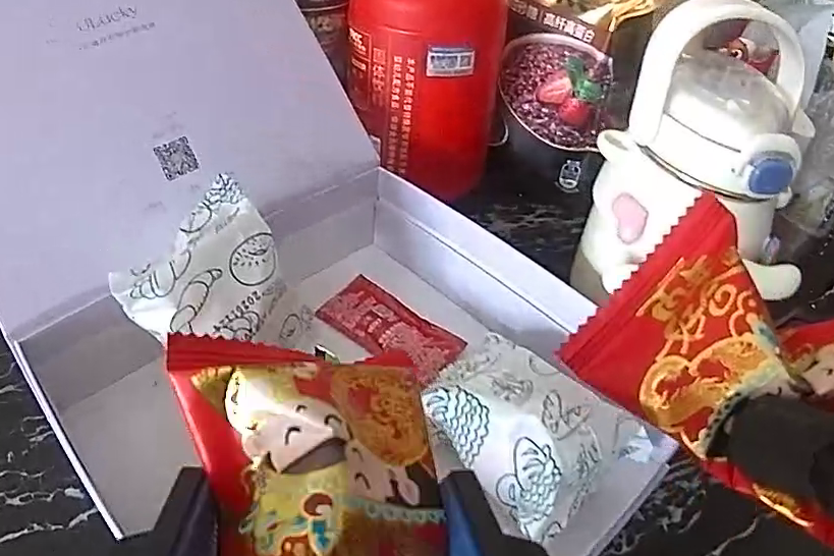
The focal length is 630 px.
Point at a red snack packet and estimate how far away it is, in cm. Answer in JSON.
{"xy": [317, 456], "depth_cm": 10.3}
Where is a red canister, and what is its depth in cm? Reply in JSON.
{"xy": [425, 19], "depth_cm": 32.8}
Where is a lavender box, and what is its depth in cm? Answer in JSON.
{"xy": [102, 43], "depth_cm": 29.0}
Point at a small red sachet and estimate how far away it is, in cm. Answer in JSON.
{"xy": [684, 341], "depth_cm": 11.7}
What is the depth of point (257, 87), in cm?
32.4
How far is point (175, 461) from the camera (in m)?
0.280
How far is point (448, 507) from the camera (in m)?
0.108
